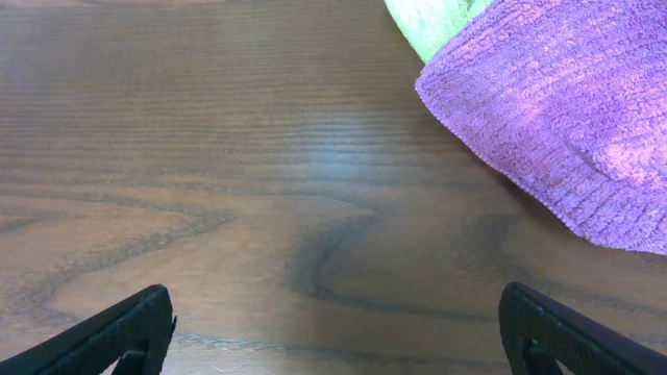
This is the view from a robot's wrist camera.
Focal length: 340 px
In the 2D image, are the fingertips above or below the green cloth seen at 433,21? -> Below.
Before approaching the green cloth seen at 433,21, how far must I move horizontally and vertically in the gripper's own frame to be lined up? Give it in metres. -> 0.063m right; 0.078m up.
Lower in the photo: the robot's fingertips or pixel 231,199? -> The robot's fingertips.
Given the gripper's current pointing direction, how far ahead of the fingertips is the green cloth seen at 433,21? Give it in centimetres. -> 16.3cm forward.
